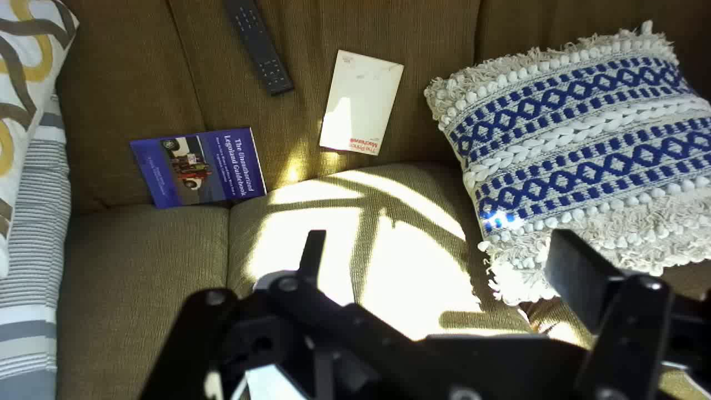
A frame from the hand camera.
Input: How far should the jaws open to grab the white booklet at (366, 75)? No need to be exact.
Output: Just about 12 cm.
Input: how long the white booklet at (366, 75) in real life
No need to be exact.
Output: My estimate is 19 cm.
Input: distance camera the white booklet at (366, 75)
No need to be exact.
Output: About 76 cm from the camera.
Input: How far away from the viewer does the remote control at (275, 74) sit? No need to be exact.
Output: It's about 73 cm away.
